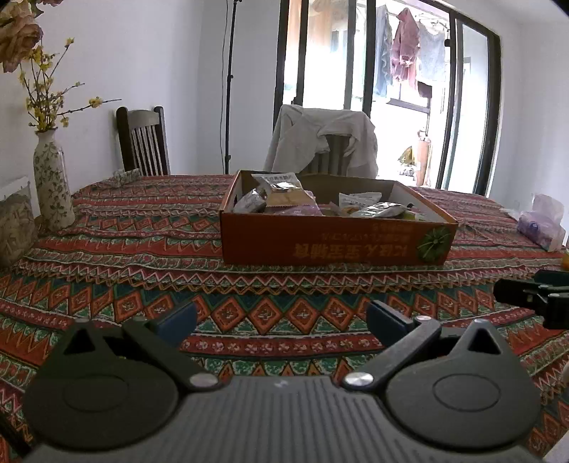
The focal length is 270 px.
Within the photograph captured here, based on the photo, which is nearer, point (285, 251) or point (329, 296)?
point (329, 296)

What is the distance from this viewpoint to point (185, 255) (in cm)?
33.8

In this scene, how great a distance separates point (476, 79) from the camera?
2.077 m

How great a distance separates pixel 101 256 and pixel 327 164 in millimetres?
1146

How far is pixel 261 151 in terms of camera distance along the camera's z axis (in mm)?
1943

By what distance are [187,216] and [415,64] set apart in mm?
3246

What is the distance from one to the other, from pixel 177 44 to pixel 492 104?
293.6 centimetres

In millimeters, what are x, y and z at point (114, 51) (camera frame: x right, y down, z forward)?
(-561, -616, 587)

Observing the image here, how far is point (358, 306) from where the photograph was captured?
0.882 feet

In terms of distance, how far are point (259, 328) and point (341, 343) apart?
7.6 cm

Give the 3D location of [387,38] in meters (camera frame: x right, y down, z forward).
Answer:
(1.095, -2.069, 2.046)

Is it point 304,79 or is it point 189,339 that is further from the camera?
point 304,79

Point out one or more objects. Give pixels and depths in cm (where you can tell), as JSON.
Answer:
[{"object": "dark wooden chair", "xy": [143, 143], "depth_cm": 90.9}, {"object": "floral ceramic vase", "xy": [52, 185]}, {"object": "pale jacket", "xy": [320, 143], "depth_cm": 123.1}, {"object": "table", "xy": [107, 255], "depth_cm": 32.0}, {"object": "purple plastic bag", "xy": [543, 225]}, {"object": "open orange cardboard box", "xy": [334, 242], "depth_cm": 31.8}]

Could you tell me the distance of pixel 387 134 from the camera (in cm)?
349.6

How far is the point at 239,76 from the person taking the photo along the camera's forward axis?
5.496ft

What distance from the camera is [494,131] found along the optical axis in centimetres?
200.8

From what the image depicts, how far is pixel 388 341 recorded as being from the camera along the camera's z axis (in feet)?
0.349

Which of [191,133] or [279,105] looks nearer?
[191,133]
